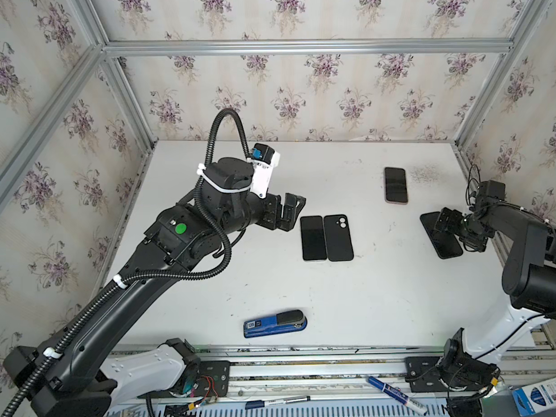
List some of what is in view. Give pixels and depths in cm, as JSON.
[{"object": "black phone case", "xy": [339, 240], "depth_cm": 97.9}, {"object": "blue black stapler", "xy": [286, 321], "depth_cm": 77.9}, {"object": "dark phone at right", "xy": [394, 178], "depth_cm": 114.0}]
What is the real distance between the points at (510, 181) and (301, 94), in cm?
73.7
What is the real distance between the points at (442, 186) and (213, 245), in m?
0.91
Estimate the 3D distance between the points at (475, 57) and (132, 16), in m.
1.05
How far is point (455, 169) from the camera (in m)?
1.18
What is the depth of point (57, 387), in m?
0.36
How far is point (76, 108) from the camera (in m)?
0.88
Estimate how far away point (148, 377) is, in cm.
54.4
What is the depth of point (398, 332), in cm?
81.7
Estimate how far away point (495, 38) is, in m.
0.99
